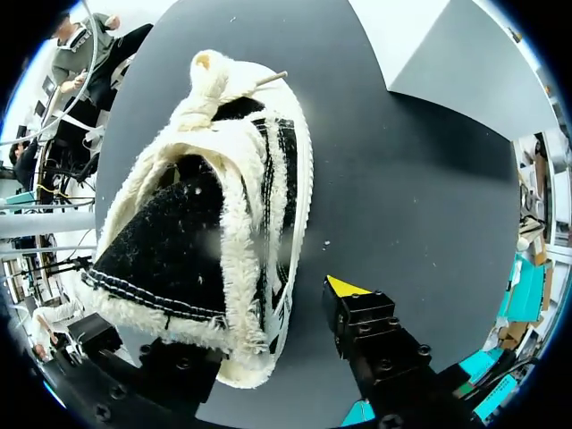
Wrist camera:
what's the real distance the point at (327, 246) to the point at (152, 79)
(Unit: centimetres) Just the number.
29.5
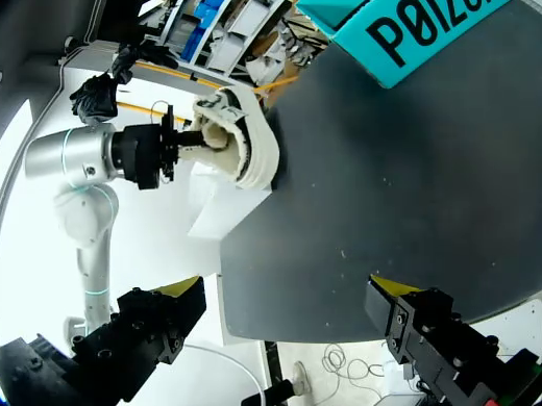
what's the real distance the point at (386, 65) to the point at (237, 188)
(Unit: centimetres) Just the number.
43.5
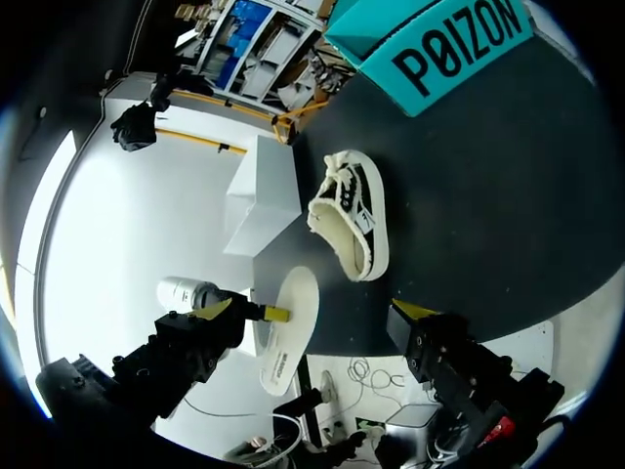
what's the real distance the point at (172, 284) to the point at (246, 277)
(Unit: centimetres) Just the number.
129.5
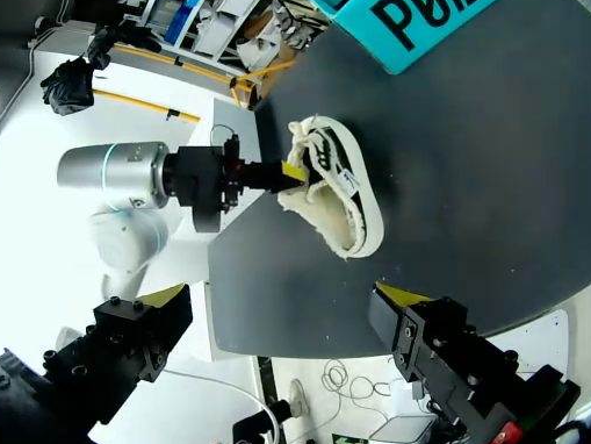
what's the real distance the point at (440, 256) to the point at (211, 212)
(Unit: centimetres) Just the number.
28.0
